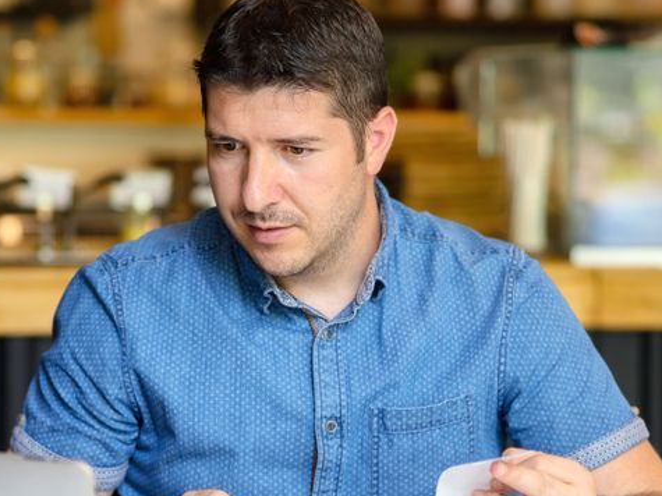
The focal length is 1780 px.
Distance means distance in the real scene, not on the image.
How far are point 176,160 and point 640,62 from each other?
104 inches

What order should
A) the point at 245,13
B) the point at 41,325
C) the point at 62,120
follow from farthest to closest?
the point at 62,120 > the point at 41,325 > the point at 245,13

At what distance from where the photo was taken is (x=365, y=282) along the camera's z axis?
6.50 feet

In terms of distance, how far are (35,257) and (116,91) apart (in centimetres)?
246

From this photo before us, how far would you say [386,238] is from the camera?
6.63 feet

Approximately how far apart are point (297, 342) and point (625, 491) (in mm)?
390

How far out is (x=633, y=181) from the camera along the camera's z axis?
3.82m

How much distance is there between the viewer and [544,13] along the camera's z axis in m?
6.64

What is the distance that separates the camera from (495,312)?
2021mm

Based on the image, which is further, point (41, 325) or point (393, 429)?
point (41, 325)

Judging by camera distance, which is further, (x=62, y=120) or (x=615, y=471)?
(x=62, y=120)

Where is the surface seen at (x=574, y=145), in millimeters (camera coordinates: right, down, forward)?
(512, -215, 3792)

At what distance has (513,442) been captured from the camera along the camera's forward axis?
82.6 inches

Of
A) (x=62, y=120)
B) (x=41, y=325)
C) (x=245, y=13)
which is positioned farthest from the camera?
(x=62, y=120)

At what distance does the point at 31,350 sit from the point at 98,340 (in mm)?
1800

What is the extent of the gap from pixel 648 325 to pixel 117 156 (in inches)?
129

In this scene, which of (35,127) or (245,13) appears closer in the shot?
(245,13)

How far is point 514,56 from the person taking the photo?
4098 mm

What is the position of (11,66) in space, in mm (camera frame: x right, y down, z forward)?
(-1142, -652, 6351)

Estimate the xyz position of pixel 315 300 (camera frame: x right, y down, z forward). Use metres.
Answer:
(-0.02, 0.06, 1.98)

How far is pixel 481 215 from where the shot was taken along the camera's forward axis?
4242mm

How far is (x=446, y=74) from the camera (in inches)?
263

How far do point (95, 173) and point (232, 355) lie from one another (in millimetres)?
4749
